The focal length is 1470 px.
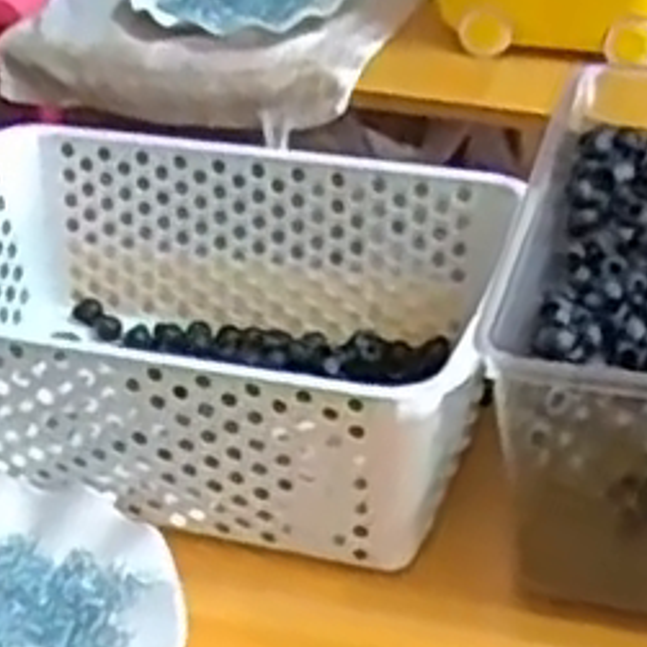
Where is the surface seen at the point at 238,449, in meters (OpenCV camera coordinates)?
(-0.037, 0.056, 0.645)

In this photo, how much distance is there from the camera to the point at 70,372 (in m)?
0.65

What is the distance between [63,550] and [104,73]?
61.4cm

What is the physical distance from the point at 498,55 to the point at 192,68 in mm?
239

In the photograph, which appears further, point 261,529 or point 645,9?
point 645,9

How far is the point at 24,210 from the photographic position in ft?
2.74

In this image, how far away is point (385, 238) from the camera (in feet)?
2.62

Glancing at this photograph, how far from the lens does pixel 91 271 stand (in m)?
0.85

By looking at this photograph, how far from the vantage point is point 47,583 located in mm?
652

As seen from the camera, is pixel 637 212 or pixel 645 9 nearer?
pixel 637 212

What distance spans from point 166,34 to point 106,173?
0.40 m

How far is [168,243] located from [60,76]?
42.3 centimetres

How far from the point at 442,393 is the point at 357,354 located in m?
0.17

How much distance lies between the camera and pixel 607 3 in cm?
111.4

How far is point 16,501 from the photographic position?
69.5cm

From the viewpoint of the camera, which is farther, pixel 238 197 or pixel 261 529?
pixel 238 197

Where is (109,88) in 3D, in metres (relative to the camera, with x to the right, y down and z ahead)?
(-0.173, -0.189, 1.196)

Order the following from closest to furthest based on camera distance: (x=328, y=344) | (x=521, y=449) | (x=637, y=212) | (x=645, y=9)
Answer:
(x=521, y=449) < (x=637, y=212) < (x=328, y=344) < (x=645, y=9)

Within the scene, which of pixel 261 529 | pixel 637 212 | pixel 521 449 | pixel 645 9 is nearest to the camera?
pixel 521 449

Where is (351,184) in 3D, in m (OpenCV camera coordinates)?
(0.014, -0.073, 0.790)

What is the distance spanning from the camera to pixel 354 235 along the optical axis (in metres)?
0.80

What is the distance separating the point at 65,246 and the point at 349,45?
0.41m

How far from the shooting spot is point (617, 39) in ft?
3.69
